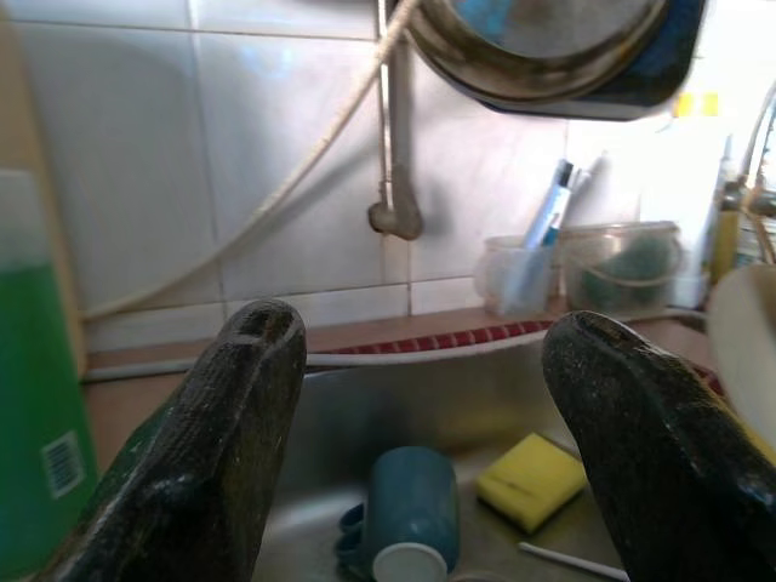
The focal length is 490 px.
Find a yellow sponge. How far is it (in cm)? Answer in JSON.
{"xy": [530, 480], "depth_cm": 45.0}
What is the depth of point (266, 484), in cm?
7.7
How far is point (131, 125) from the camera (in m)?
0.398
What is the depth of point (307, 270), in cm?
47.7
